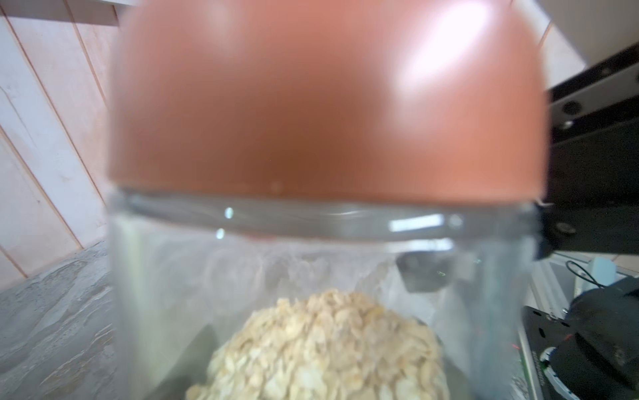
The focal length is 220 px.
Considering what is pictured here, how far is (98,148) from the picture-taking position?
0.410 metres

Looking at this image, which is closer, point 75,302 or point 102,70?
point 75,302

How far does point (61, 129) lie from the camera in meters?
0.364

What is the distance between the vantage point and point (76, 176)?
0.392 m

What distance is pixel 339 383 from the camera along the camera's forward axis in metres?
0.070

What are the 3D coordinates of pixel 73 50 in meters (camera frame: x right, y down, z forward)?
(-0.381, -0.229, 0.354)

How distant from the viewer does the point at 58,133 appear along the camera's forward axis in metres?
0.363

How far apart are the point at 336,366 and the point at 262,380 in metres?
0.037

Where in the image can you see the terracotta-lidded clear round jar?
(324, 214)

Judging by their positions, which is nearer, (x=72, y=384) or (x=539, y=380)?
(x=72, y=384)

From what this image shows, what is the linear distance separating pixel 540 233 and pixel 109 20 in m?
0.610

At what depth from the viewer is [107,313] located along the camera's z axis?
1.034 feet

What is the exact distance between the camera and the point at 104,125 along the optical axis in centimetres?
40.9

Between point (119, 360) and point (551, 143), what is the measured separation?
1.393 ft

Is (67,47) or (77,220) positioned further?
(77,220)

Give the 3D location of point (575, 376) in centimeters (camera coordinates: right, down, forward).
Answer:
(31.5, 19.3, 26.7)

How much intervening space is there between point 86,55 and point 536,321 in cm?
82.4

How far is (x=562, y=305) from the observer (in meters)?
0.373
